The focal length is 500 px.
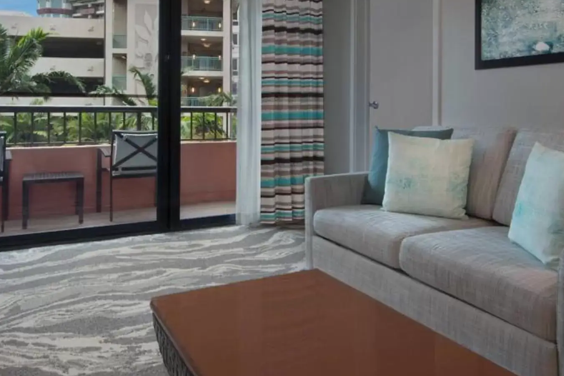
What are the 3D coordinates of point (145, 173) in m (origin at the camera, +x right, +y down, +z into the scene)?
(-1.20, -0.17, 4.64)

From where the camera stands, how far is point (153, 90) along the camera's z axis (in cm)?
432

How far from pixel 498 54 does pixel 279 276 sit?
1963 mm

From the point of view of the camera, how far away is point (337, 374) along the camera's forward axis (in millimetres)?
1181

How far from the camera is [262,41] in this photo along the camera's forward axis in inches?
165

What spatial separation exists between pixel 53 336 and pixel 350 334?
1577 mm

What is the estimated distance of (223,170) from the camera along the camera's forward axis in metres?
5.23

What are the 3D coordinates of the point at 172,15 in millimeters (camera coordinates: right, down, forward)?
(-869, -1407, 3927)

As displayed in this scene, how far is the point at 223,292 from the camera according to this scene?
1.69m

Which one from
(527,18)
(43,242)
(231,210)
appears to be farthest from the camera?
(231,210)

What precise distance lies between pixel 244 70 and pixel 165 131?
835 mm

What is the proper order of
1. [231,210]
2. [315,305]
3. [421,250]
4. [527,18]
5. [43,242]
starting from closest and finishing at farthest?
[315,305]
[421,250]
[527,18]
[43,242]
[231,210]

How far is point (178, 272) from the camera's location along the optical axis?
10.6 ft

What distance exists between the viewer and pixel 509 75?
279 centimetres

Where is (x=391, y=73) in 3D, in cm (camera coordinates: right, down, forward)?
(88, -93, 389)

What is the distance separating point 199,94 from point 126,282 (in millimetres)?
2137

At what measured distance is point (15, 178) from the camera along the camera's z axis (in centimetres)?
434

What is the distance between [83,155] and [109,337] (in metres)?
2.58

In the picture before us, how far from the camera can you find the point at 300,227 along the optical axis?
14.6ft

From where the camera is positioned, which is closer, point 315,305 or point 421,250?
point 315,305

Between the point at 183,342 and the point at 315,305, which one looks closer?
the point at 183,342

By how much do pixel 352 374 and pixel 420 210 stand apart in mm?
1528

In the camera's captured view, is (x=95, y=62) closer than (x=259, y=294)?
No
